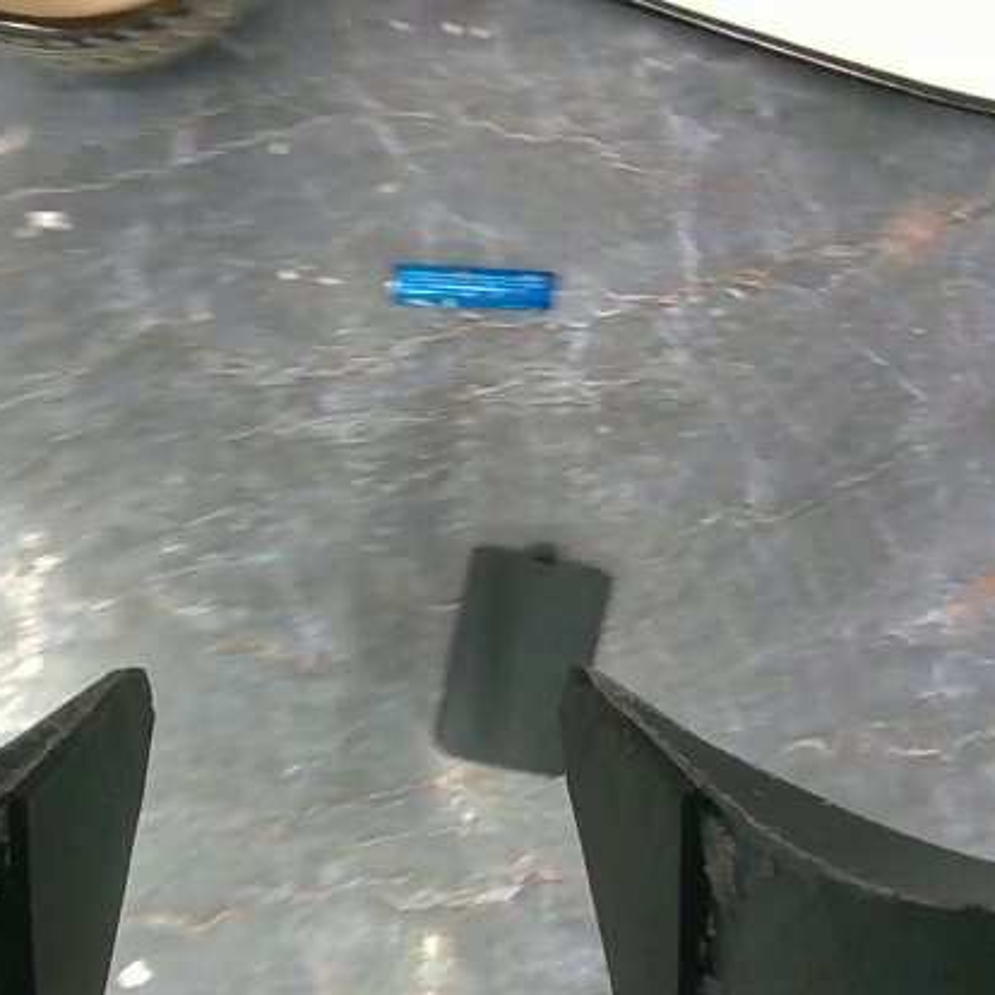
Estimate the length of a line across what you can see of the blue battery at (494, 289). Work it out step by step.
Real size ≈ 4.3 cm
Opposite edges: (390, 284), (553, 292)
Size in the image = √((553 − 390)² + (292 − 284)²) = 163 px
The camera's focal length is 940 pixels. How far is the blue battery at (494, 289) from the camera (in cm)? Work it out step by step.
Distance from the camera = focal length × real size / size in the image = 940 × 4.3 / 163 = 24.8 cm
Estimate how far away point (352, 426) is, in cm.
24.9
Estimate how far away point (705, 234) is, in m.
0.250
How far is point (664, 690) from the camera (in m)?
0.256
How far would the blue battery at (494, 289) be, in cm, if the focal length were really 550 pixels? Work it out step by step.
Distance from the camera = focal length × real size / size in the image = 550 × 4.3 / 163 = 14.5 cm
